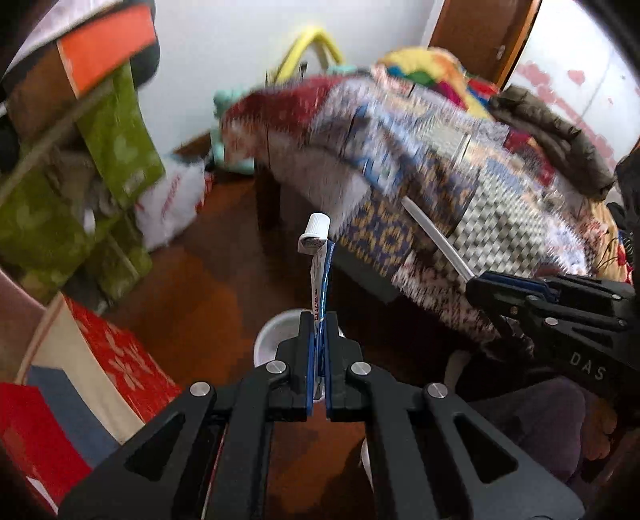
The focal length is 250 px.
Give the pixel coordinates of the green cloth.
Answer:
(116, 132)

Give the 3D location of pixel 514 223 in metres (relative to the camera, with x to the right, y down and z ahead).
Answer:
(0.344, -0.061, 0.334)

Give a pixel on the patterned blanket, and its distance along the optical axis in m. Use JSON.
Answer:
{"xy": [420, 160], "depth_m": 0.354}

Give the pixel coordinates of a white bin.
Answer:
(272,340)

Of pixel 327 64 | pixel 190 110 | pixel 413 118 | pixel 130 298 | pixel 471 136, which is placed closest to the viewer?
pixel 413 118

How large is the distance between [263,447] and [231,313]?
0.664 meters

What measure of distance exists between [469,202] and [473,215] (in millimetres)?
23

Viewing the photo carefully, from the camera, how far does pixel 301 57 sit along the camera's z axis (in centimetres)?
102.2

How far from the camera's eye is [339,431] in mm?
531

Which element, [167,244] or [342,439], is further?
[167,244]

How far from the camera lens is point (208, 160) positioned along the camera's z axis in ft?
2.917

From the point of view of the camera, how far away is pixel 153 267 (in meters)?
0.668

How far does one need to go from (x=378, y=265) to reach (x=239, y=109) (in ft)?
1.348

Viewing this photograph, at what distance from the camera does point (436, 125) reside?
0.463m

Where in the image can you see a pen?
(436, 238)

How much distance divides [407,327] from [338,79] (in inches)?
27.37

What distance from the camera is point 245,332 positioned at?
2.081 feet

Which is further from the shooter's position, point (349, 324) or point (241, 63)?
point (241, 63)

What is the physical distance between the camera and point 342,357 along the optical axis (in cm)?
8.3

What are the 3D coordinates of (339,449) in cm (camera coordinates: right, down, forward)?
(4.9, 50.7, 50.4)

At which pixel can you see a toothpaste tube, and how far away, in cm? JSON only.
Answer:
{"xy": [318, 276], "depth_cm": 12.6}

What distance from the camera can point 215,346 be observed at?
597 mm
